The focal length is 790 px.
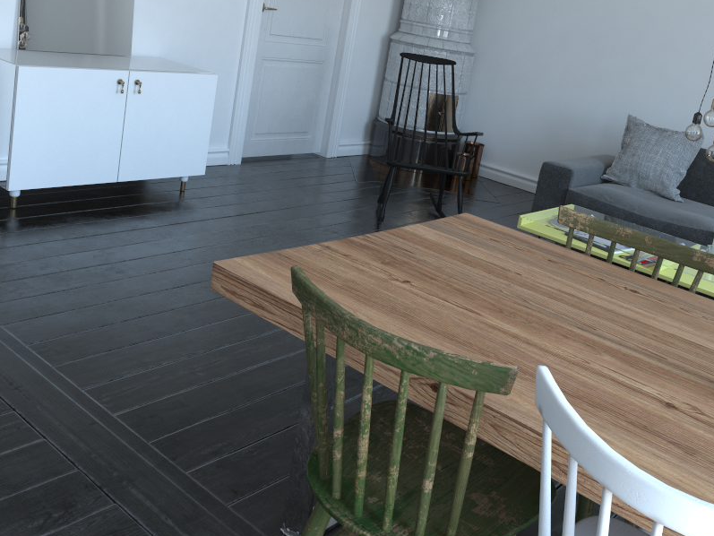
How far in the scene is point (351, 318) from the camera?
51.6 inches

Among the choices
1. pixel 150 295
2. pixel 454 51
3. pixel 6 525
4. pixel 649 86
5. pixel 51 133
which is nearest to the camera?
pixel 6 525

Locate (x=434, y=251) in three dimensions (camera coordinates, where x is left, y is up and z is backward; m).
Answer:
(-0.20, 0.04, -2.05)

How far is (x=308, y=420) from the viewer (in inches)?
77.2

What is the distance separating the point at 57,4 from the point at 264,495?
3.18m

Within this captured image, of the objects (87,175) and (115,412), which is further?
(87,175)

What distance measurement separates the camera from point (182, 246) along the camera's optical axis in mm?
3876

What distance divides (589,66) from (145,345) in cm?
436

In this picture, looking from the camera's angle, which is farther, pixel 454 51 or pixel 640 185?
pixel 454 51

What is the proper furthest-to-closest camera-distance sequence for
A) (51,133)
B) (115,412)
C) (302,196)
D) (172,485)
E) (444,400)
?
(302,196) > (51,133) > (115,412) > (172,485) > (444,400)

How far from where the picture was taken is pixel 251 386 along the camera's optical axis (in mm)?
2721

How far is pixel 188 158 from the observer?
4605mm

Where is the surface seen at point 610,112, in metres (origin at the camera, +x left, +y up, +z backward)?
(-1.93, 1.17, -5.87)

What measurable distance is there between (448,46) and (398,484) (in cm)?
504

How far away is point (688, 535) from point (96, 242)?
10.6 ft

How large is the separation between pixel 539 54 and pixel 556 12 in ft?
1.15

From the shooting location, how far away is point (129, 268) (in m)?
3.50

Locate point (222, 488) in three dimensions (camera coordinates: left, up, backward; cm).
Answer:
(35, -57, -220)

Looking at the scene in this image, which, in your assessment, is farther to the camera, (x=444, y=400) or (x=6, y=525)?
(x=6, y=525)

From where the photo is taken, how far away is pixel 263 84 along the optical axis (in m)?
5.67

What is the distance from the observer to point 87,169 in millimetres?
4126

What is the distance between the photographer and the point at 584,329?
1.71 metres

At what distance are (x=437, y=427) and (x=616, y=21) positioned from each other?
522 centimetres
